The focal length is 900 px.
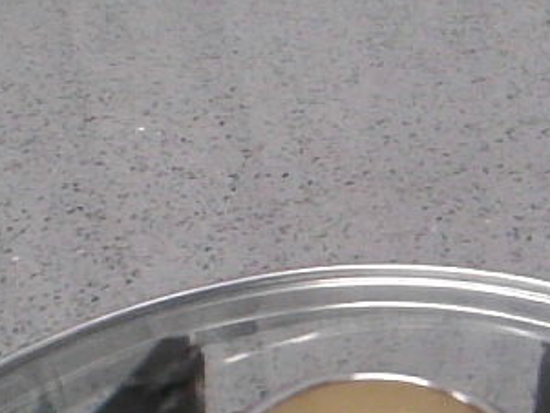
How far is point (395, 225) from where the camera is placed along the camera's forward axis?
269 mm

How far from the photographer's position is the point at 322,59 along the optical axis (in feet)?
1.19

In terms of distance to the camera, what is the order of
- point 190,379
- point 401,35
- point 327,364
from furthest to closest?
point 401,35, point 327,364, point 190,379

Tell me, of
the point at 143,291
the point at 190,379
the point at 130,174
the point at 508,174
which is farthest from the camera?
the point at 130,174

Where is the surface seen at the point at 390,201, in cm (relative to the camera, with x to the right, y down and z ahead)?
(3.6, -0.1, 28.0)

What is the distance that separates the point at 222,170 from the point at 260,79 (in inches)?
2.49

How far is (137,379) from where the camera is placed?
104 millimetres

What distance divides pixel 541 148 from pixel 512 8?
11.1 centimetres

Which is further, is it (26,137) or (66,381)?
(26,137)

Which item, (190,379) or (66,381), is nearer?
(190,379)

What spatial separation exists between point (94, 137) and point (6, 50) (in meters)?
0.10

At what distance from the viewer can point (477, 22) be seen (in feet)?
1.22

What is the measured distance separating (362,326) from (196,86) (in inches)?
5.86

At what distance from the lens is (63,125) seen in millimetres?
345

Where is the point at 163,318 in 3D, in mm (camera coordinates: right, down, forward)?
(-29, 30, 245)

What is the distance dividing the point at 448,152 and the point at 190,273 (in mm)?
96

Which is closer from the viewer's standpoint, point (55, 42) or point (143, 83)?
point (143, 83)

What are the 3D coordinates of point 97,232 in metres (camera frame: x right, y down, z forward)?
(-0.054, 0.008, 0.287)

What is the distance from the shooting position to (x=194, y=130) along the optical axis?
12.98 inches

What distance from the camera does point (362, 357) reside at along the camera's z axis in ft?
0.77

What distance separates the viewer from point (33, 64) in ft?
1.28

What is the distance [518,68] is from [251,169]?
0.372 feet

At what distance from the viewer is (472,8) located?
38.5 centimetres
